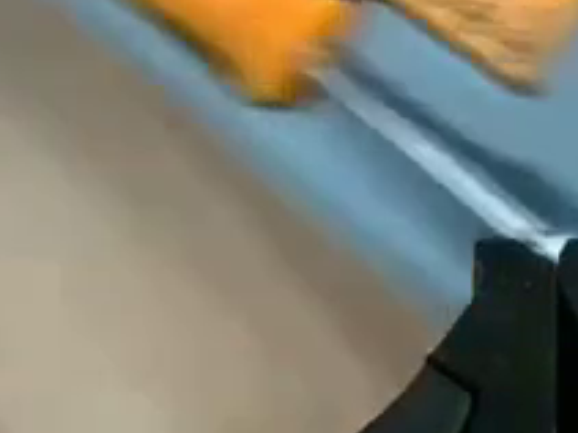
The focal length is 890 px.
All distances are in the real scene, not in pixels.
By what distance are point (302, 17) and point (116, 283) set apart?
7.7 centimetres

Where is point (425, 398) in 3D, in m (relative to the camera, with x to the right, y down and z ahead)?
(0.011, 0.014, 0.068)

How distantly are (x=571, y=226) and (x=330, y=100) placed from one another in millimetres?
41

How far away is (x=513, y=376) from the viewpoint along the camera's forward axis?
0.229ft

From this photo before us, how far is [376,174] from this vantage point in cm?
12.9

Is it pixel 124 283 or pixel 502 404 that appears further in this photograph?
pixel 124 283

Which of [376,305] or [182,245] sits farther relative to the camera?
[182,245]

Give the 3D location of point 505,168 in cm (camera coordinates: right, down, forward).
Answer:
(3.0, -0.7, 12.1)

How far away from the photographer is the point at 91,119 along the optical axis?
7.49 inches

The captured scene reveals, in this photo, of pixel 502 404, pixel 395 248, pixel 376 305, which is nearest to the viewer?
pixel 502 404

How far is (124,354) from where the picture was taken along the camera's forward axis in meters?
0.186

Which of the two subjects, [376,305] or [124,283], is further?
[124,283]

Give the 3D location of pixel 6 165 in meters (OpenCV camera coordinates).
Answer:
(-0.058, -0.011, 0.203)

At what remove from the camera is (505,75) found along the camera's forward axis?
12.1cm

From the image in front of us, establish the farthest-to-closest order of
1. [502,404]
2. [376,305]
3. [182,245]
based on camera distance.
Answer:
[182,245] → [376,305] → [502,404]

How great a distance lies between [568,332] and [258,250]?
0.093 meters

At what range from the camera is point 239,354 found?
17.1 cm

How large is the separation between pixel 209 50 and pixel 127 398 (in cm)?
7.7

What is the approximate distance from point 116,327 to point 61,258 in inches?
0.78

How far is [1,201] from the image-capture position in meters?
0.204

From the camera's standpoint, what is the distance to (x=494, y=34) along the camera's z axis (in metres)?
0.121

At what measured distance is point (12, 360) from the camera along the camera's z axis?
0.203 m

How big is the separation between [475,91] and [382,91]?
1.5 cm
